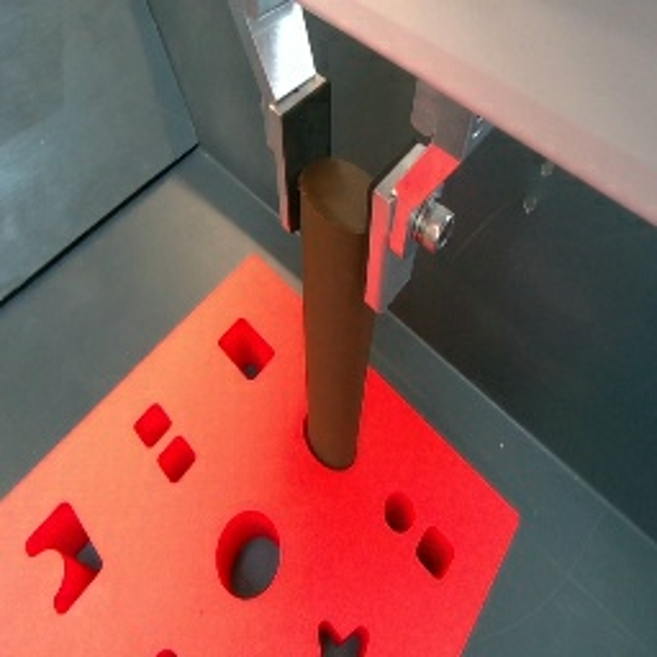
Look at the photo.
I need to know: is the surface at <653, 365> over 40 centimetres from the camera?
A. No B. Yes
A
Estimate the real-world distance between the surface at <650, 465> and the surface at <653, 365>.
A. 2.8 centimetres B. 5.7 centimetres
B
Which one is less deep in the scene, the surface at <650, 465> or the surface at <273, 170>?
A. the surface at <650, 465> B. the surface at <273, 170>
A
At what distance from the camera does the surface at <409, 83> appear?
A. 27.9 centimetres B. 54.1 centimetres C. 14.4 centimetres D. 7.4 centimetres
A
